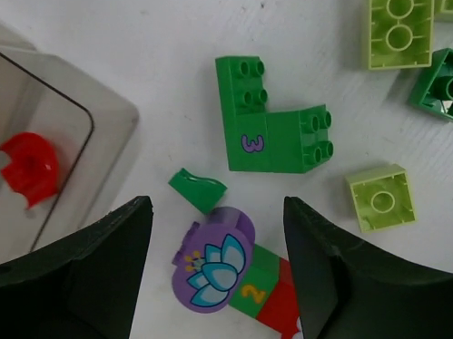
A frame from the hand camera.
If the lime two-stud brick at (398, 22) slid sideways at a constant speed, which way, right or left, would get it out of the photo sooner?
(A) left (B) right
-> B
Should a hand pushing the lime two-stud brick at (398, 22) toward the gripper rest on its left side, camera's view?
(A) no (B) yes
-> A
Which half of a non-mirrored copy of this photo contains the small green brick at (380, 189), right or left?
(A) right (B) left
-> A
